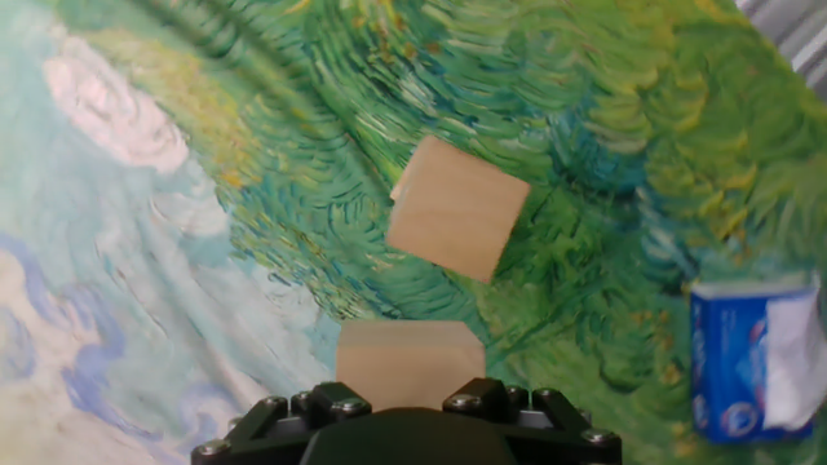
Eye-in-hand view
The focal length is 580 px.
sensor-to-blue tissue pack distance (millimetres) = 516
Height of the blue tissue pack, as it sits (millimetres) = 46
